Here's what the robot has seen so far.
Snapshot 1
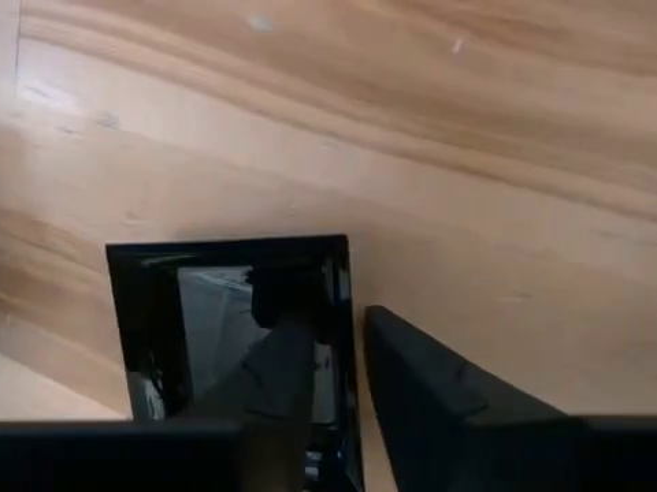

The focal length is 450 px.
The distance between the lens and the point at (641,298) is 9.3 cm.
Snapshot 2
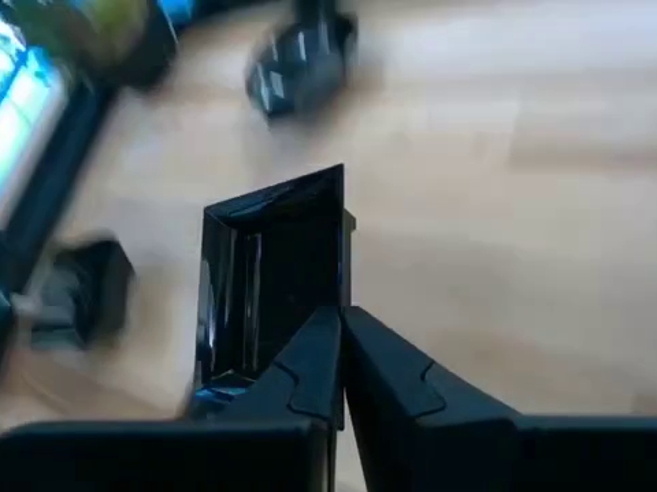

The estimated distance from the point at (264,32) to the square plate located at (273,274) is 30.8 cm.
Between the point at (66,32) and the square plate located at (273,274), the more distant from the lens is the point at (66,32).
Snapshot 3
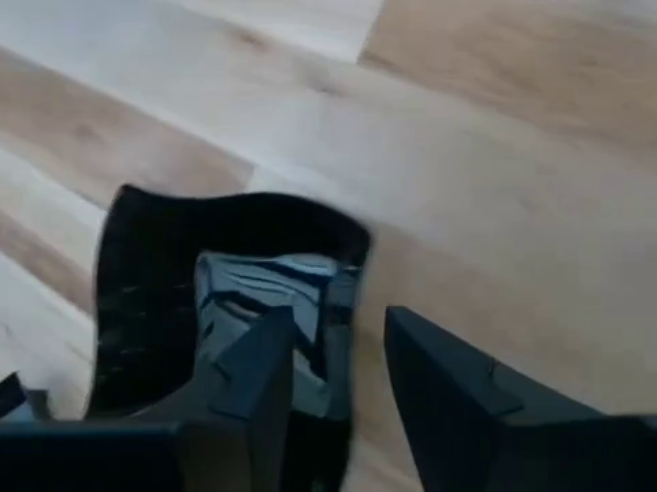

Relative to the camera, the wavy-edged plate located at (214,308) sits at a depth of 15.2 cm.
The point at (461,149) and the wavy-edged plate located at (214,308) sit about 9.6 cm from each other.
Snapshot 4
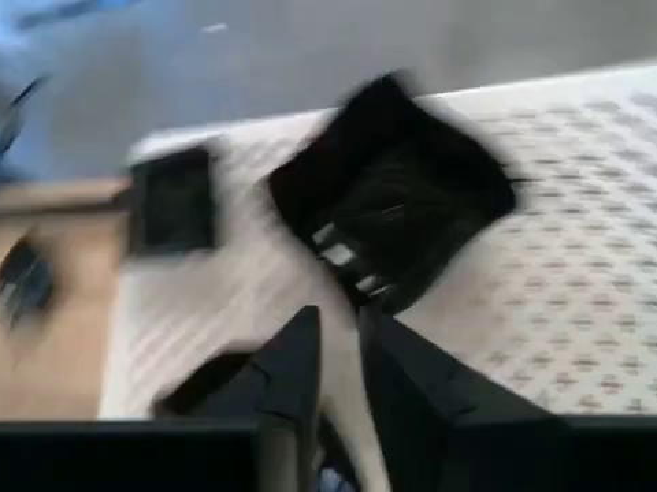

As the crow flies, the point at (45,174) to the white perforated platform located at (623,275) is 210.7 cm.
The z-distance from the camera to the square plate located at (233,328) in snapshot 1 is 10.3 cm.
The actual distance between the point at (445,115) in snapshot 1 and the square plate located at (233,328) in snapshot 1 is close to 6.7 cm.
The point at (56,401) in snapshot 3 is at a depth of 18.9 cm.
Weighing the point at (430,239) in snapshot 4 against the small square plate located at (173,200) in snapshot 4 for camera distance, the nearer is the point at (430,239) in snapshot 4.
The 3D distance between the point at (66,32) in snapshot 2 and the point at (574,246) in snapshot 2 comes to 41.4 cm.
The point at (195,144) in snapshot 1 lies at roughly 11.1 cm from the camera.
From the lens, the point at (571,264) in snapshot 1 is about 9.5 cm away.
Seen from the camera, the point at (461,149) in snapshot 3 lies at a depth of 13.8 cm.
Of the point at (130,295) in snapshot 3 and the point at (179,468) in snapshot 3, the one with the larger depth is the point at (130,295) in snapshot 3.
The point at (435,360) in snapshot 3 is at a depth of 7.6 cm.
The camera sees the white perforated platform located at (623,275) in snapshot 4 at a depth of 18.2 cm.
